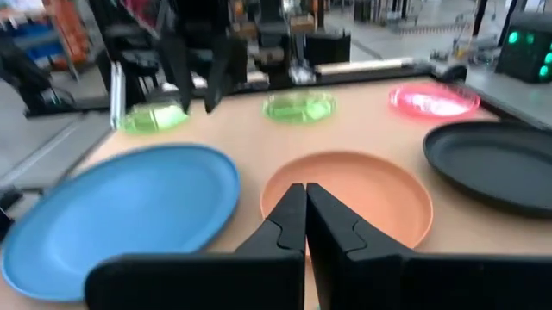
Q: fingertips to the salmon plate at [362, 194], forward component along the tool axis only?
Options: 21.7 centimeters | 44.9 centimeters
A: 21.7 centimeters
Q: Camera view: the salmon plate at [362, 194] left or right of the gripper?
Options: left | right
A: right
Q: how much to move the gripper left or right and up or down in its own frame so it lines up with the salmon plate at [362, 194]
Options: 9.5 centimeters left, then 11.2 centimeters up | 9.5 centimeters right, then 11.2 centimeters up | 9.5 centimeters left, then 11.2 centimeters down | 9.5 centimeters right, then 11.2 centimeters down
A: 9.5 centimeters right, then 11.2 centimeters down
